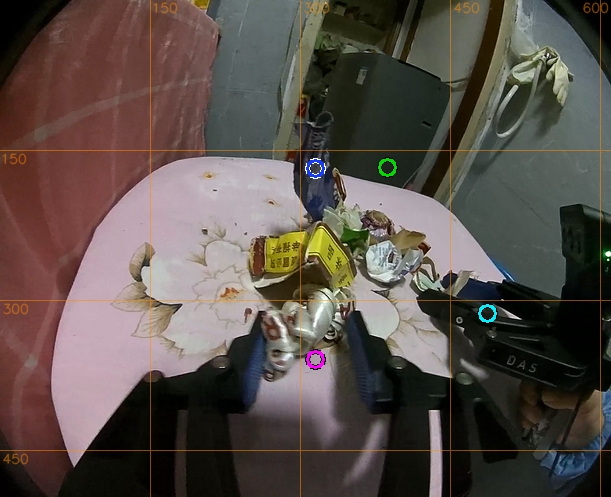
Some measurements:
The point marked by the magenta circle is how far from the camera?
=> around 11cm
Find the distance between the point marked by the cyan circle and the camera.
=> around 11cm
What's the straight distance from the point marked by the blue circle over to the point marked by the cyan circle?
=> around 14cm
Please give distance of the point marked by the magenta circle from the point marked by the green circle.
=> around 124cm
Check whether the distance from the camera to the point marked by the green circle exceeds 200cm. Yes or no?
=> no
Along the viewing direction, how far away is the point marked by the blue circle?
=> around 13cm
